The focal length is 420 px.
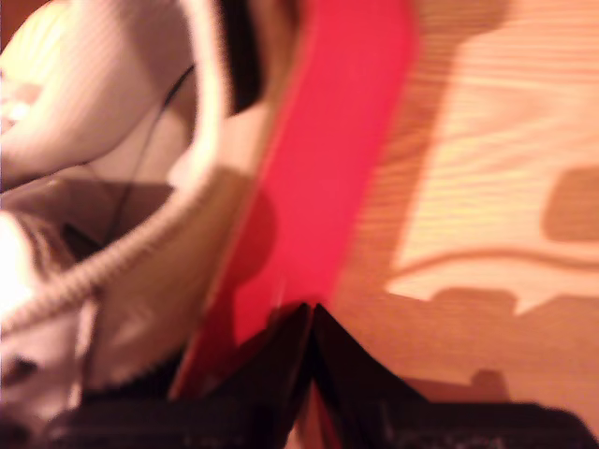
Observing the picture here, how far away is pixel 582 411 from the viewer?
5.14 inches

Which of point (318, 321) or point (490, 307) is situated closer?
point (318, 321)

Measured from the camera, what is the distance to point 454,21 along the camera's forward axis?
183 mm

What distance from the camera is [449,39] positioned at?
0.182 m

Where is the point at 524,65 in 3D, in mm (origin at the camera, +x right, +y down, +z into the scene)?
(86, -62, 167)

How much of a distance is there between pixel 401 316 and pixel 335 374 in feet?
0.244

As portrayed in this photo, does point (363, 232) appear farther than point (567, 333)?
Yes

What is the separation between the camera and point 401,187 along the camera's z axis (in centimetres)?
17.1

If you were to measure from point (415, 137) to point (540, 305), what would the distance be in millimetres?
78

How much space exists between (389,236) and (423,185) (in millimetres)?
24

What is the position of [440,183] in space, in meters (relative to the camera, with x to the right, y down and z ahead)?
(0.053, -0.016, 0.166)

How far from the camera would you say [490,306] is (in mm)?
148

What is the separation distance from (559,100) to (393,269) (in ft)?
0.288

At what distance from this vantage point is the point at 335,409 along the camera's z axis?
0.287 ft

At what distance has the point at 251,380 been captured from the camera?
8.6 centimetres

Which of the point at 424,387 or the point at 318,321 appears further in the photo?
the point at 424,387

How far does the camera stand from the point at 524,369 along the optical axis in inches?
5.47
